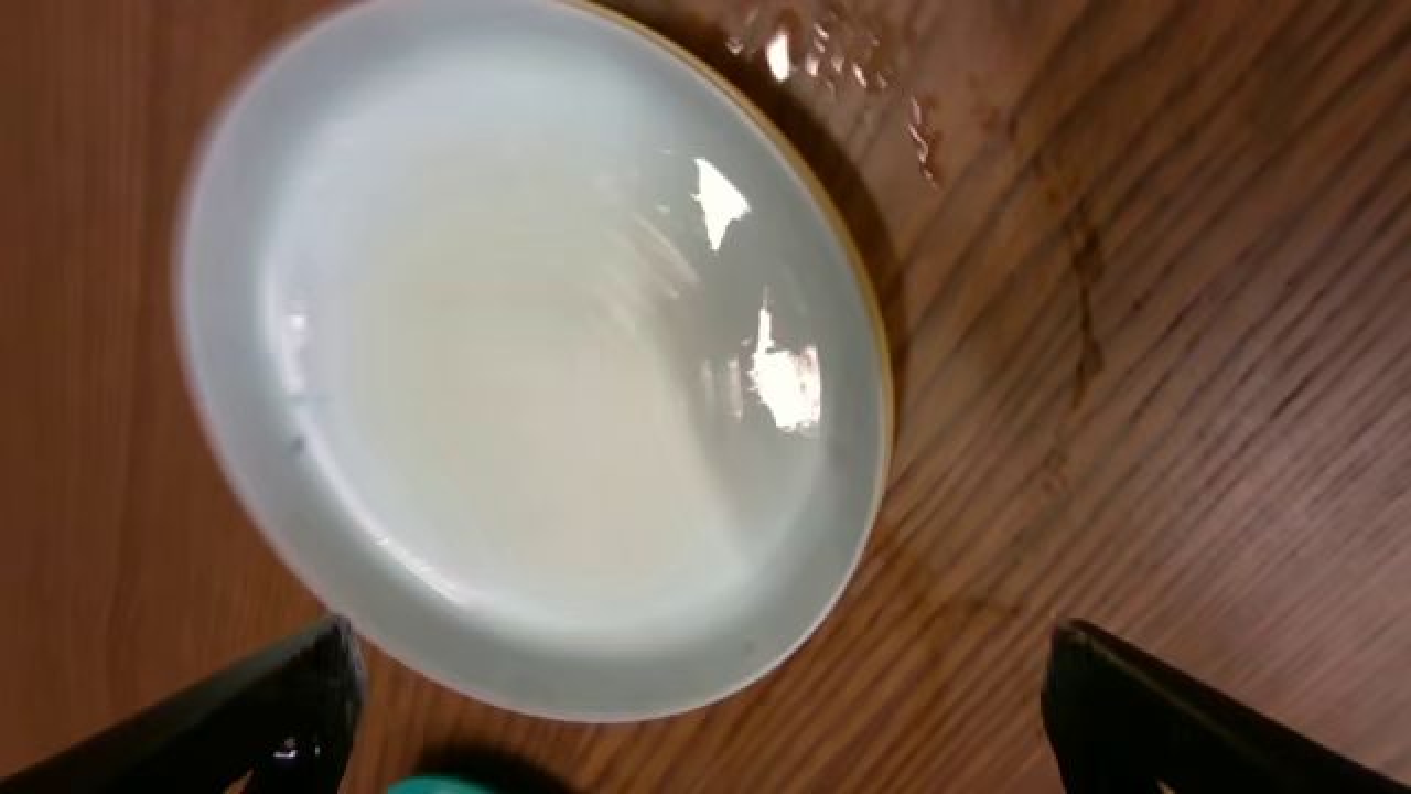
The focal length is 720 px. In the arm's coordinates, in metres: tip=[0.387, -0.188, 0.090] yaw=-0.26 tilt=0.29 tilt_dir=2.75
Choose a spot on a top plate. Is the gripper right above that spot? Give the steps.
Top plate: at (525, 312)
Going straight down, the gripper lands at: (808, 395)
Offset right in the image ≈ -0.078 m
Offset up in the image ≈ 0.016 m
Image right, in the arm's axes = (cos(yaw), sin(yaw)) = (cos(-0.26), sin(-0.26)) = (0.966, -0.257)
Image up, in the arm's axes = (-sin(yaw), cos(yaw)) = (0.257, 0.966)
Move = offset right × image right + offset up × image up = -0.078 × (0.966, -0.257) + 0.016 × (0.257, 0.966) = (-0.071, 0.036) m
Target = tip + move = (0.387, -0.188) + (-0.071, 0.036) = (0.316, -0.152) m
Length of the move = √((-0.071)² + 0.036²) = 0.080 m
Lined up (within 0.02 m)? 0.080 ≥ 0.02, so no
